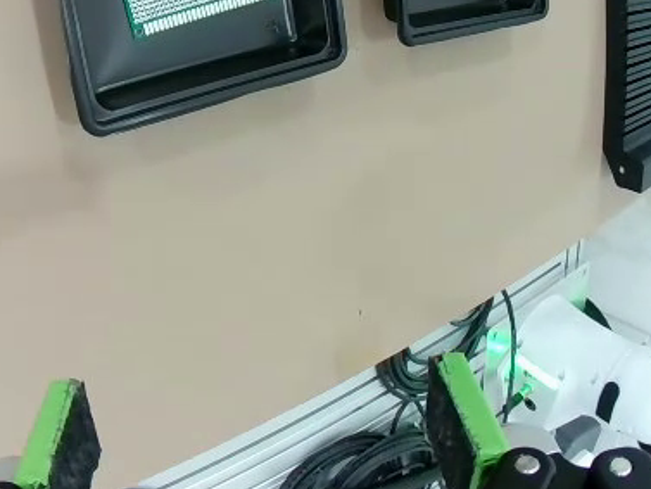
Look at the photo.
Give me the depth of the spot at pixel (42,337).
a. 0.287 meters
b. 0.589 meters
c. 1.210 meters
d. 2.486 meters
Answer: a.
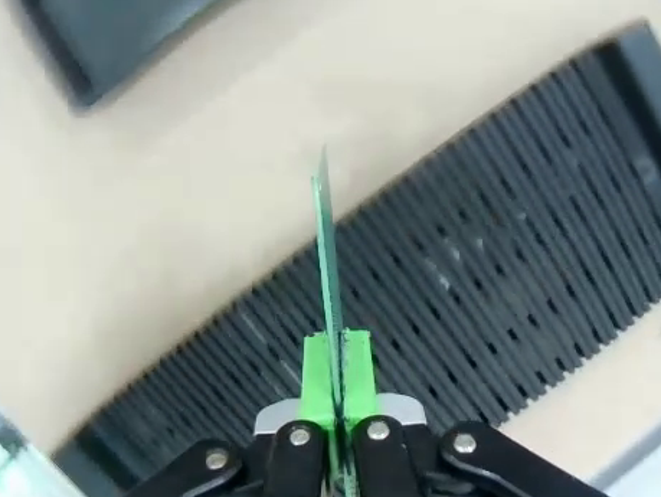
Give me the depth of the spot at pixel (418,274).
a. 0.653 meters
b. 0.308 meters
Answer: b.
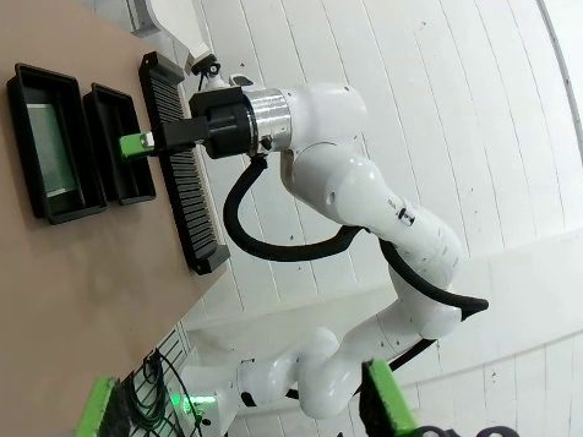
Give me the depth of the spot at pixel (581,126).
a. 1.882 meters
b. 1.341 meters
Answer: a.
